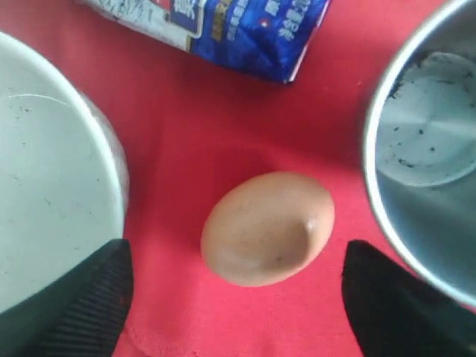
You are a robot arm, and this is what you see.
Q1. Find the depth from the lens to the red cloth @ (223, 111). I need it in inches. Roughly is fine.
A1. ~7 inches

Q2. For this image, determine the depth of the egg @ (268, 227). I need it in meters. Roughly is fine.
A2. ~0.14 meters

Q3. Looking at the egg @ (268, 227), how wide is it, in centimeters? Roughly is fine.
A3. ~6 centimeters

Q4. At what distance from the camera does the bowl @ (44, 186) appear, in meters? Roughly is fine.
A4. ~0.18 meters

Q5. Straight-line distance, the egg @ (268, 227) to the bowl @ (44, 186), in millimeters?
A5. ~117 millimeters

